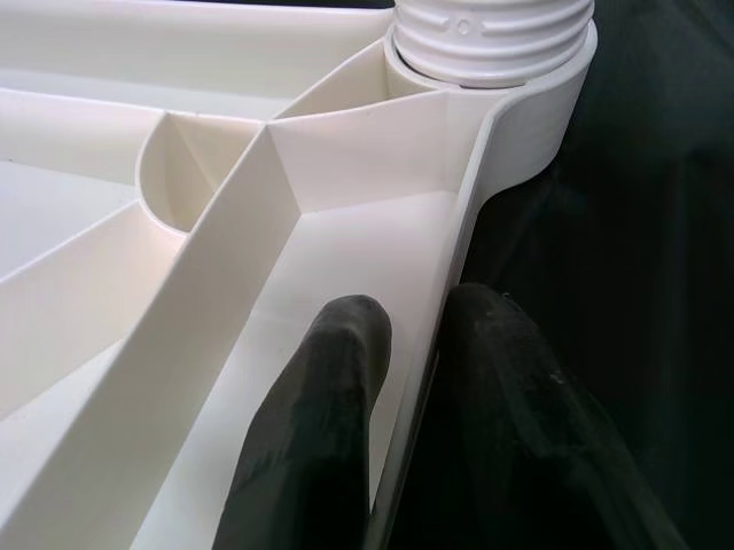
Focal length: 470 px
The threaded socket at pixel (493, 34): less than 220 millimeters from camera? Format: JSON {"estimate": true}
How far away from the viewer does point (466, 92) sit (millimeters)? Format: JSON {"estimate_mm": 118}
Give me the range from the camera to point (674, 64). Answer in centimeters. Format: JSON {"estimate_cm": 16.3}
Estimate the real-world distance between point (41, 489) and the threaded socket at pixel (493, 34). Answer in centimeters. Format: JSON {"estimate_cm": 13.1}
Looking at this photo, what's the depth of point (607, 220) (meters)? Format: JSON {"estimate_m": 0.132}
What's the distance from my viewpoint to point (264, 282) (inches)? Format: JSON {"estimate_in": 5.6}
